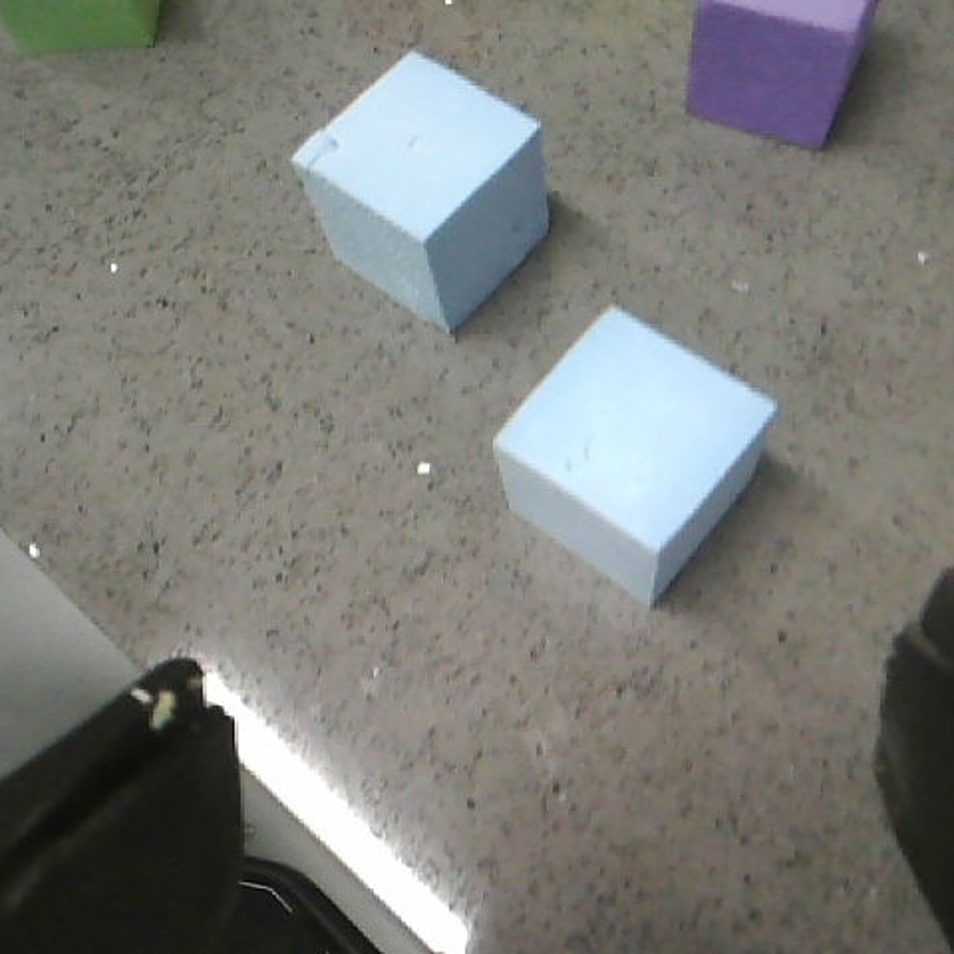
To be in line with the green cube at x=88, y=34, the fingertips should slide 19.8 centimeters left.
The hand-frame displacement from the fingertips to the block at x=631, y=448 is 2.4 centimeters right, 2.5 centimeters down and 16.2 centimeters forward.
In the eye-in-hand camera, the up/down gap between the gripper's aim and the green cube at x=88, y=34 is 9.1 centimeters up.
